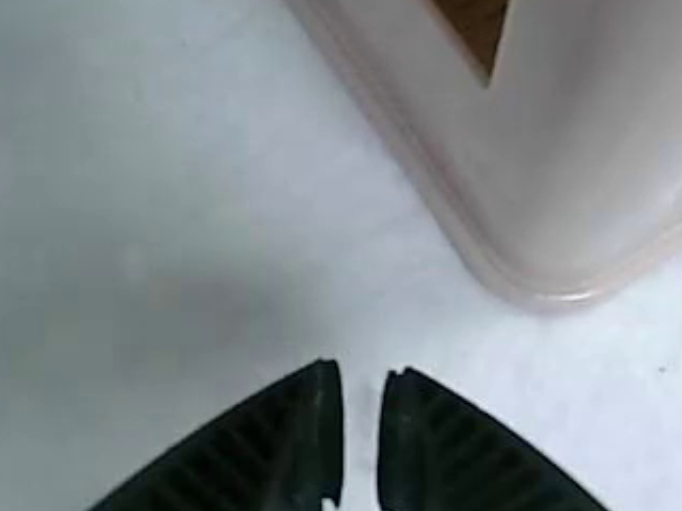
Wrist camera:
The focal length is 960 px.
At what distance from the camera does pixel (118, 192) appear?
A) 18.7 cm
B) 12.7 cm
A
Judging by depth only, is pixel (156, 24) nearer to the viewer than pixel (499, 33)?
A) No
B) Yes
A
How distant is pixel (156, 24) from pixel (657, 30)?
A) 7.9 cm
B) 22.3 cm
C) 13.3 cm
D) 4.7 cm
C
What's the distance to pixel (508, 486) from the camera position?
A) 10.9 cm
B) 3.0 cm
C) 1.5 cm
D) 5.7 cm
A
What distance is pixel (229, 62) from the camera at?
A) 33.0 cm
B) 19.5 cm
B
